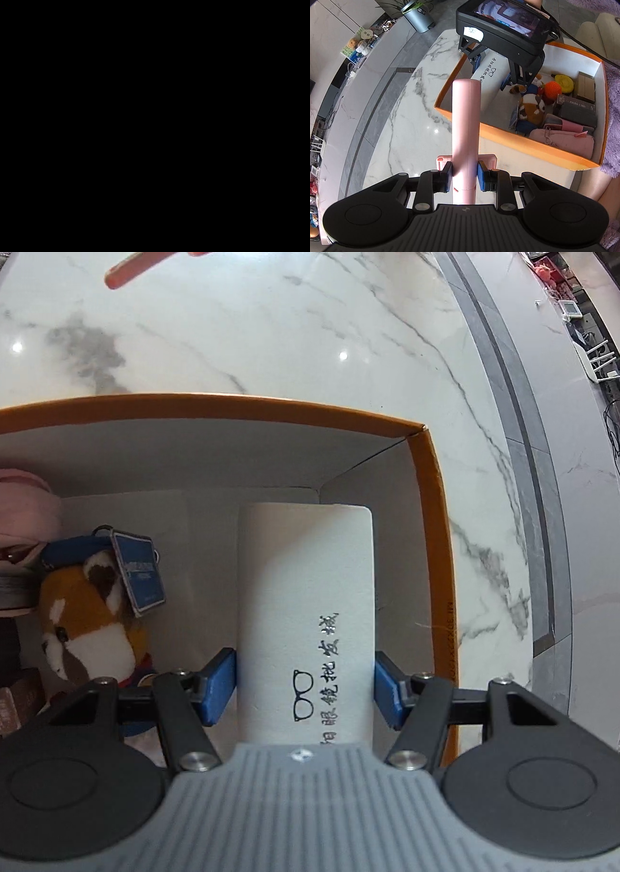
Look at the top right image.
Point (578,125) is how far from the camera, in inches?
6.7 in
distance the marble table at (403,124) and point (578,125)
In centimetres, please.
43.1 cm
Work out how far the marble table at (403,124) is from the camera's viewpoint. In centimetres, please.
41.1 cm
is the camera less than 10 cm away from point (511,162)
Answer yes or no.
no
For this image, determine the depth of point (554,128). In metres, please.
0.192 m
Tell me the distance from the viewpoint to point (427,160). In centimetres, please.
33.5 cm
